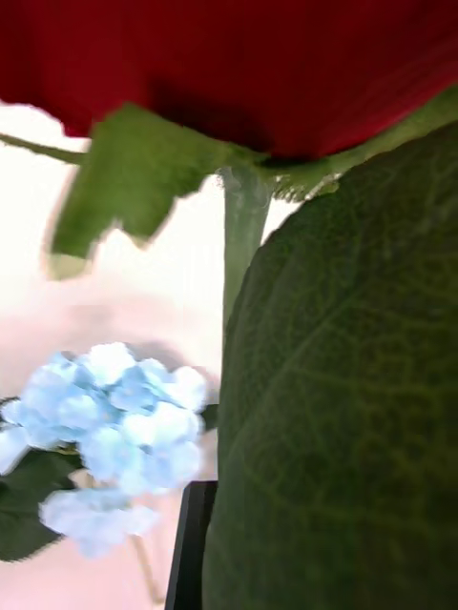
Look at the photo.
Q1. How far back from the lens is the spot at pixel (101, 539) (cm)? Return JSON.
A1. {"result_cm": 27}

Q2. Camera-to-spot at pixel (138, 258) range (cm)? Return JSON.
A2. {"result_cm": 31}

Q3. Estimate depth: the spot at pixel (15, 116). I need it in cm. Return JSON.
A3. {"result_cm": 28}

